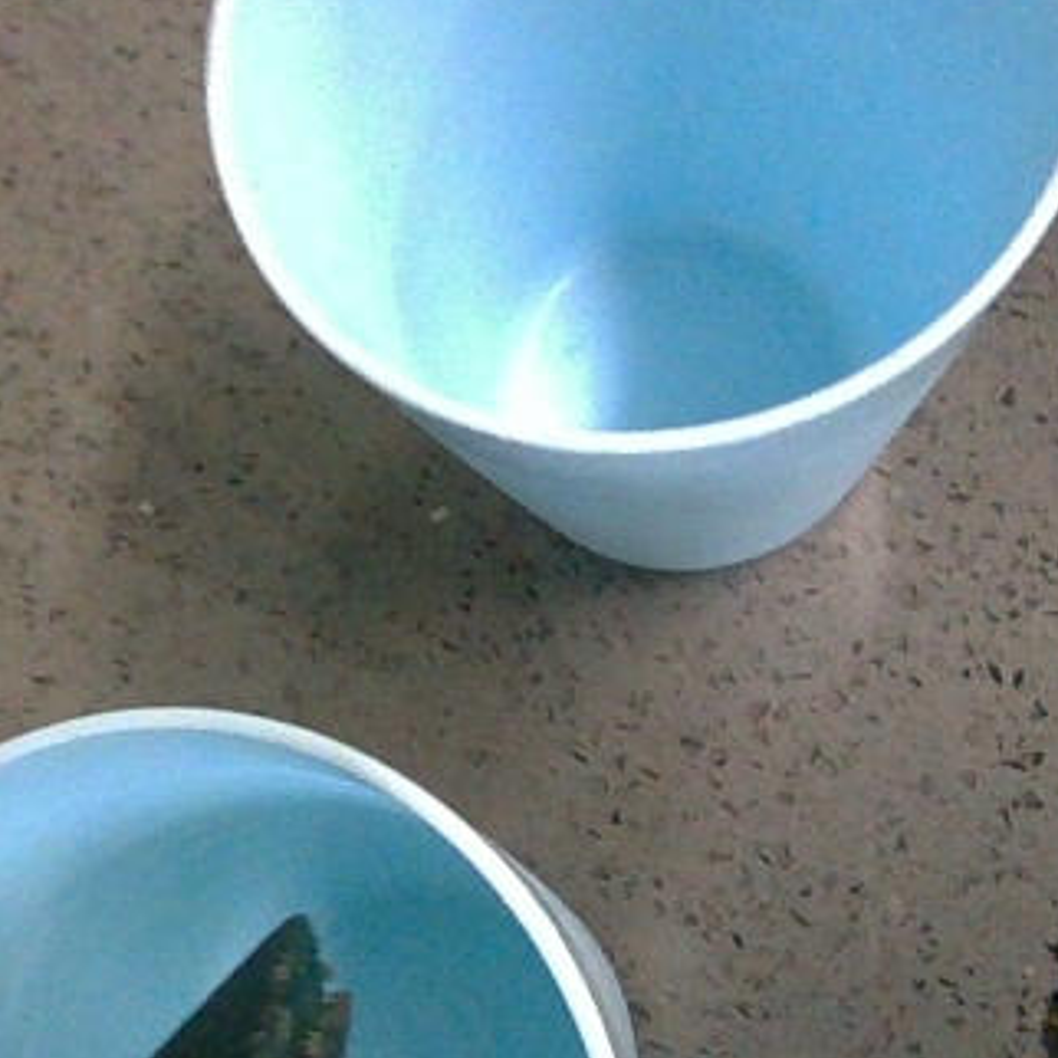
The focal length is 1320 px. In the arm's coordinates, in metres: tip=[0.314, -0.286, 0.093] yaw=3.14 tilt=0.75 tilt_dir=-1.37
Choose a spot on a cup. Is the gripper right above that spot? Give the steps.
Cup: at (648, 159)
Where the gripper would land: (711, 932)
Gap right in the image ≈ -0.006 m
Gap up in the image ≈ 0.103 m
Image right, in the arm's axes = (cos(yaw), sin(yaw)) = (cos(3.14), sin(3.14)) = (-1.000, 0.002)
Image up, in the arm's axes = (-sin(yaw), cos(yaw)) = (-0.002, -1.000)
Move = gap right × image right + gap up × image up = -0.006 × (-1.000, 0.002) + 0.103 × (-0.002, -1.000) = (0.006, -0.103) m
Goal = tip + move = (0.314, -0.286) + (0.006, -0.103) = (0.320, -0.389) m
Distance to move = √(0.006² + (-0.103)²) = 0.103 m
Lined up (within 0.02 m)? 0.103 ≥ 0.02, so no
